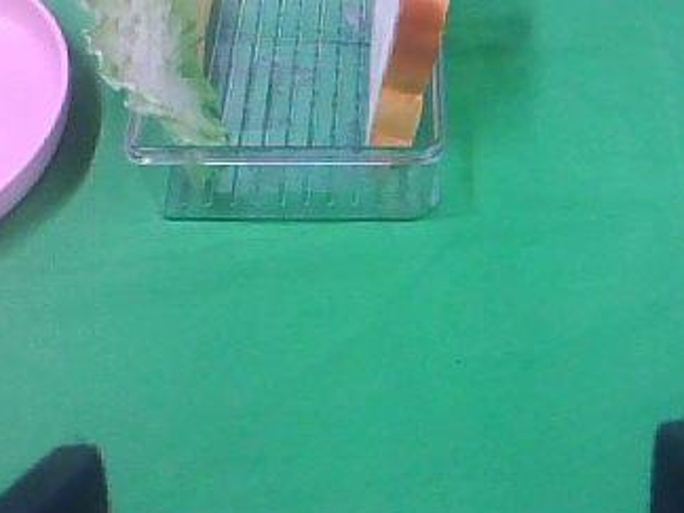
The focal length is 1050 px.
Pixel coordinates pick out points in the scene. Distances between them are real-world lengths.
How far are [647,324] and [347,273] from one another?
12.4 cm

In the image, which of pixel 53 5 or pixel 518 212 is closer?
pixel 518 212

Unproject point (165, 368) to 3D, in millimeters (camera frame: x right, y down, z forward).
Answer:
(-69, 44, 417)

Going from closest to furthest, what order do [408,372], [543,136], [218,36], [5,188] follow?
[408,372]
[5,188]
[543,136]
[218,36]

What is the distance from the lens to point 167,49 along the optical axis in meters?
0.462

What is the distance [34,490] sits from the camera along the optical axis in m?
0.104

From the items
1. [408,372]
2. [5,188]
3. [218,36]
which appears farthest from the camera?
[218,36]

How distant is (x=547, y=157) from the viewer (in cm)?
48.3

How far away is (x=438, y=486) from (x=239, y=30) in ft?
0.904

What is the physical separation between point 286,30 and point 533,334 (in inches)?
8.74

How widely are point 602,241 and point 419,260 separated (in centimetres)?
8.0

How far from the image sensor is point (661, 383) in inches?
15.95

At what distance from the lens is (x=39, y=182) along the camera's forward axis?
1.584 feet

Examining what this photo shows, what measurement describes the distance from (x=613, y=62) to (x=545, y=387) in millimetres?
197

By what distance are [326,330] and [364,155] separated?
74 mm

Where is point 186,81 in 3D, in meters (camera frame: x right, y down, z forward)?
(-0.068, -0.076, 0.459)

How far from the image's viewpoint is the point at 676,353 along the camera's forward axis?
0.413m

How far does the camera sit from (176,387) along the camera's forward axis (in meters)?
0.411

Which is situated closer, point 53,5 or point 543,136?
point 543,136

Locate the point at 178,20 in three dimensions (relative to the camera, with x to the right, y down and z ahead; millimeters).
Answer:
(-75, -109, 484)

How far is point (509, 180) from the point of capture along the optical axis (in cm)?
47.4

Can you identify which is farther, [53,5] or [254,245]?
[53,5]

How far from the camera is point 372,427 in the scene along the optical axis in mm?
397
